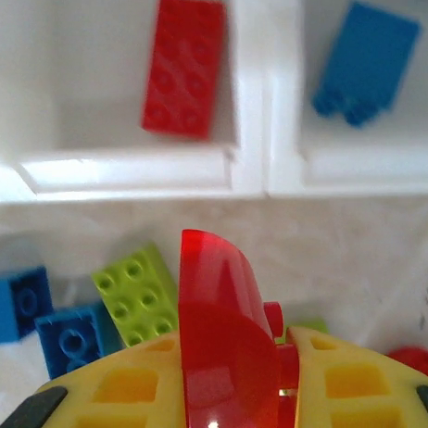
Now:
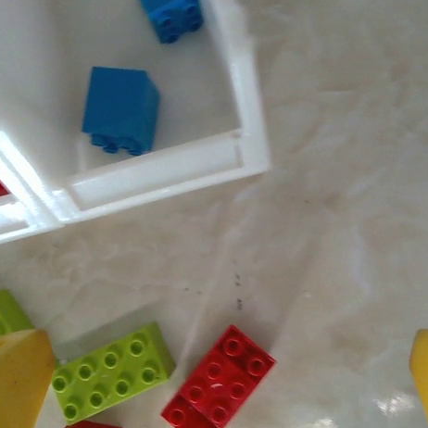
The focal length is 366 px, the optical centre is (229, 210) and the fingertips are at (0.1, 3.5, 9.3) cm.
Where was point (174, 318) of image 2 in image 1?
[344, 320]
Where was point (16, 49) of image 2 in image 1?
out of view
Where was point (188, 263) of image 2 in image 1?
[375, 264]
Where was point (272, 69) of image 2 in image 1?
out of view
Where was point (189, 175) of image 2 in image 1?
out of view
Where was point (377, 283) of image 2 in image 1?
out of view
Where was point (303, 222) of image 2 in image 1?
out of view
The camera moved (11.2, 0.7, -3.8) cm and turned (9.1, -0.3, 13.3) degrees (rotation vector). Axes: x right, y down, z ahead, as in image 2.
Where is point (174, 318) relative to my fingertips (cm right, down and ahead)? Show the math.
Match in image 1: (344, 320)
Lens distortion: small
Without the rotation = (344, 320) rotated by (-9.1, 0.3, -13.3) degrees = (383, 354)
Parallax in x = 383 - 174 = 209 px
Pixels from centre = 383 - 229 = 154 px
Depth = (focal length * move right - pixels from centre * move ahead) / parallax = (366 * 11.2 - 154 * (-3.8)) / 209 = (4099.2 - (-585.2)) / 209 = 4684.4 / 209 = 22.4 cm
Right of the camera = (x - centre x) * depth / focal length = (174 - 229) * 22.4 / 366 = -3.4 cm
Down from the camera = (y - centre y) * depth / focal length = (318 - 210) * 22.4 / 366 = 6.6 cm
Offset = (right, down, depth) - fingertips = (-3.4, 6.6, 22.4) - (0.1, 3.5, 9.3) = (-3.5, 3.1, 13.1) cm
Between the fingers? no
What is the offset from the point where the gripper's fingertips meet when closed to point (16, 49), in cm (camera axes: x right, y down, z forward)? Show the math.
Match in image 1: out of view, so can't triangulate
Depth by eye: about 18.6 cm
Right of the camera: about -11.0 cm
Down from the camera: about -8.3 cm
Offset = (right, down, depth) - fingertips = (-11.0, -8.3, 18.6) - (0.1, 3.5, 9.3) = (-11.1, -11.8, 9.3) cm
Between the fingers? no
